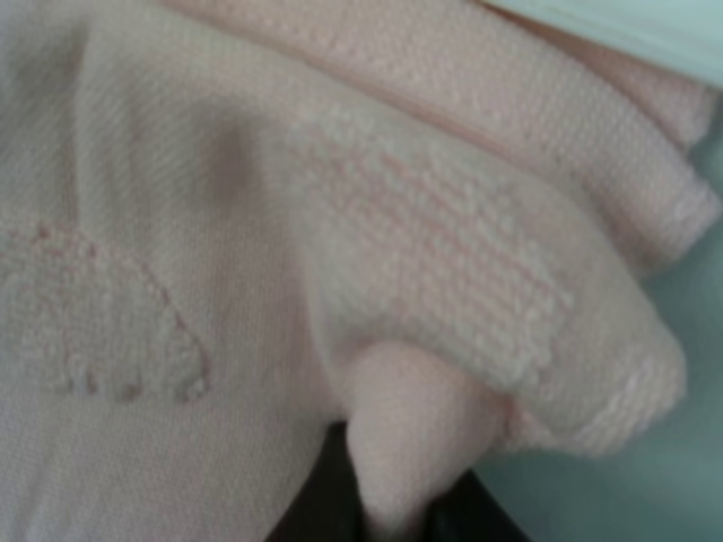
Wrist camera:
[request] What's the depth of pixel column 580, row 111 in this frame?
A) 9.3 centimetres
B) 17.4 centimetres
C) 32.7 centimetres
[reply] A)
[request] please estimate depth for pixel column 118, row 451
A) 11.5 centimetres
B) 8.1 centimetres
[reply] A)
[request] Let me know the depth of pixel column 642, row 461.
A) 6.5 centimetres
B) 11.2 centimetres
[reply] B)
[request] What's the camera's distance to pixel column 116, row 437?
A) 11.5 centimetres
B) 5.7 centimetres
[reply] A)
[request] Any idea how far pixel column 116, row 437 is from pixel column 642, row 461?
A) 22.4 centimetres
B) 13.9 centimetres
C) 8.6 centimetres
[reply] C)
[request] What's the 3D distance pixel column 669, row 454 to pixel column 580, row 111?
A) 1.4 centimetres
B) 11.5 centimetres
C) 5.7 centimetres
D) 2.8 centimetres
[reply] C)
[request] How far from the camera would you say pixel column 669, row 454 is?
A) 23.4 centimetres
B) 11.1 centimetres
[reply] B)
